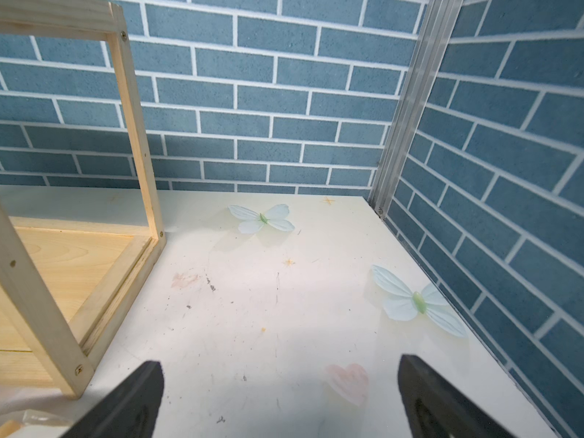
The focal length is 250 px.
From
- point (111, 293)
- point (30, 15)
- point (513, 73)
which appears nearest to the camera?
point (30, 15)

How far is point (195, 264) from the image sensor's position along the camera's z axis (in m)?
0.299

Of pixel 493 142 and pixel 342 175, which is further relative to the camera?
pixel 342 175

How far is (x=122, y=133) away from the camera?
0.405m

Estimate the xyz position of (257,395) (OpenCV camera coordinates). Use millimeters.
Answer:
(-29, 132, 192)

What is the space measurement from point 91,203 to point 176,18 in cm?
29.0

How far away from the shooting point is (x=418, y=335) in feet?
0.874

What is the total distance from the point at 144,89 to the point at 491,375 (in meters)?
0.551

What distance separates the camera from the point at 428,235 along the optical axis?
0.430m

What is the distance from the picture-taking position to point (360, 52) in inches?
16.24

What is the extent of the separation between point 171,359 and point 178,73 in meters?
0.376

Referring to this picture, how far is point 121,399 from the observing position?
0.068m

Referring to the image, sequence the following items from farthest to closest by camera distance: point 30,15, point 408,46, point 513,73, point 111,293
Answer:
point 408,46 → point 513,73 → point 111,293 → point 30,15

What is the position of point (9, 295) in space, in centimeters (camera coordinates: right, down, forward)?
(-14.7, 3.7, 11.6)

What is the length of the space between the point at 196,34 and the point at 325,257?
1.168 ft

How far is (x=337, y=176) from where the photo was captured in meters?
0.517

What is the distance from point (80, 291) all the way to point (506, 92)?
50.4 cm

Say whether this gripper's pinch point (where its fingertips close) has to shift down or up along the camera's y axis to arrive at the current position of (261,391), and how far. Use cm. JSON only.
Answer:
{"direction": "down", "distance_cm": 7.7}

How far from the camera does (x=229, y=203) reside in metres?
0.431

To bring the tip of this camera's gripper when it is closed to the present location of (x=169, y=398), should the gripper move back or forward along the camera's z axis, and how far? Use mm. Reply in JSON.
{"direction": "forward", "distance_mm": 86}

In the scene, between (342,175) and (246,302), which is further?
(342,175)

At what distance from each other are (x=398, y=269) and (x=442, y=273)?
10.3 cm

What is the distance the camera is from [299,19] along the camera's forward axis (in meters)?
0.374

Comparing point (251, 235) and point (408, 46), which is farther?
point (408, 46)

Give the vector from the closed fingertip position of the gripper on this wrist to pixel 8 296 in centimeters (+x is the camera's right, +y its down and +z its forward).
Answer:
(-14.0, -1.6, 2.2)

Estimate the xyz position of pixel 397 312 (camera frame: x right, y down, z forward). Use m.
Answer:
(0.119, 0.100, 0.288)

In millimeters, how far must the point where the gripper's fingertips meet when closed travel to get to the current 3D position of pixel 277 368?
138
